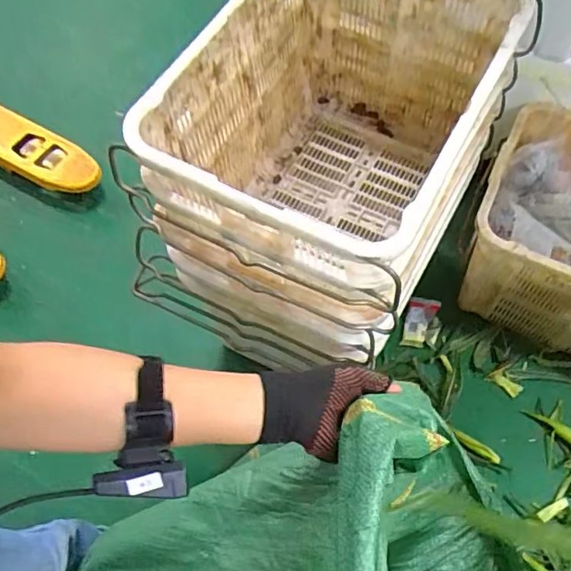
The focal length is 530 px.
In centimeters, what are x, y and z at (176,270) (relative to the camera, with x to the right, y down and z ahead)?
(-21.6, -1.9, 113.7)

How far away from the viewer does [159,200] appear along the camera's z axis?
953mm

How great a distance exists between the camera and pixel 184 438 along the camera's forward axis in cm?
43.0

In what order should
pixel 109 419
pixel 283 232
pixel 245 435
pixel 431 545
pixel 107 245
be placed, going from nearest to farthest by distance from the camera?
1. pixel 109 419
2. pixel 245 435
3. pixel 431 545
4. pixel 283 232
5. pixel 107 245

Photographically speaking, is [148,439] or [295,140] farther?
[295,140]

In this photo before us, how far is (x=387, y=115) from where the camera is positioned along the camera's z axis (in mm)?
1367

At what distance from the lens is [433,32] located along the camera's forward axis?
115.6 cm

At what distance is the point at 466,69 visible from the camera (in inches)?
45.34

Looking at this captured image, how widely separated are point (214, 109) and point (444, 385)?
0.822 meters

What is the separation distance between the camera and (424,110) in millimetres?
1282

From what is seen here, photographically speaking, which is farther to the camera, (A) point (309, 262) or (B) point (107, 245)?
(B) point (107, 245)

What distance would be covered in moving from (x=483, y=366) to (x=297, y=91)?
2.619 ft

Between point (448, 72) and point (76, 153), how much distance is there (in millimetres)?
1252

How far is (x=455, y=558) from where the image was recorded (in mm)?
606

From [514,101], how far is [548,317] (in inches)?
21.77

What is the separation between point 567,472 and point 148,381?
1.161m

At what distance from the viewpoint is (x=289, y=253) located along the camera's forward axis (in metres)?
0.849

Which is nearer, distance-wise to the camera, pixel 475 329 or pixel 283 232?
pixel 283 232

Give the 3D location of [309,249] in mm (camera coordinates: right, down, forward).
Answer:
(40, -46, 831)

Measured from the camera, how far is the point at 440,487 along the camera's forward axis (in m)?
0.644

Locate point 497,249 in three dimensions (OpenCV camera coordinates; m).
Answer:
(0.479, -0.075, 1.182)

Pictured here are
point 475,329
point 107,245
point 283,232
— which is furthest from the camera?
point 107,245

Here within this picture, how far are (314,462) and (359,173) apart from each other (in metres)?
0.905
